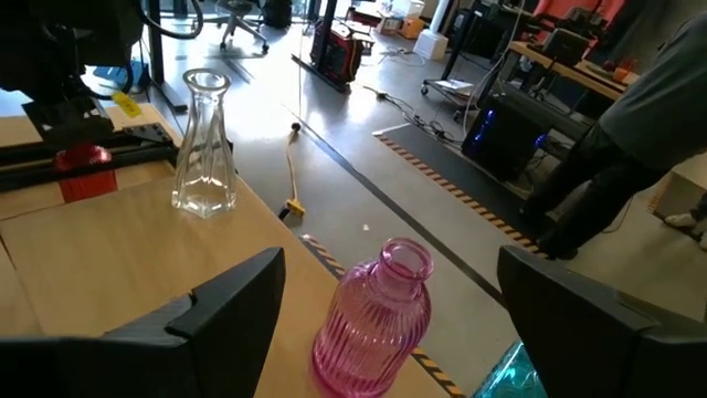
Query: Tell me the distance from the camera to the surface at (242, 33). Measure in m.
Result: 3.45 meters
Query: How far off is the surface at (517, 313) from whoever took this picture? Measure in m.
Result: 0.10 meters
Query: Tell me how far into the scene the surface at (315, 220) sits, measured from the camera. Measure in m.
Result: 1.82 meters
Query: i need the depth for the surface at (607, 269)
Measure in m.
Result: 2.23 meters
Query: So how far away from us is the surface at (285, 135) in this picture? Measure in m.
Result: 2.34 meters
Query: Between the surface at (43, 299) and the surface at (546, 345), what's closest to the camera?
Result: the surface at (546, 345)
